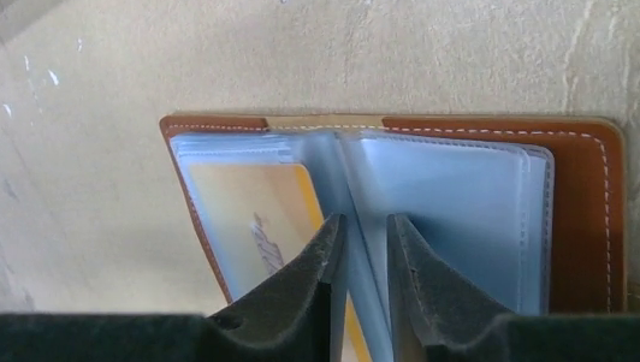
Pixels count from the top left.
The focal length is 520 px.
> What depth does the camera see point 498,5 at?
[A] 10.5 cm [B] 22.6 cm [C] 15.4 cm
A
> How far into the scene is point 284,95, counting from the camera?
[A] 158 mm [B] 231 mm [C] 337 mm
A
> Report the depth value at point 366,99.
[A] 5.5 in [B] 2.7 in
A
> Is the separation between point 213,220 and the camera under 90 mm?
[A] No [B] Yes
A
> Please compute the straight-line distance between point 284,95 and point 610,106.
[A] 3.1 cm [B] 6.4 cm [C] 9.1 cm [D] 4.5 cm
C
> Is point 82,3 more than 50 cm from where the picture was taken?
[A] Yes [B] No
B
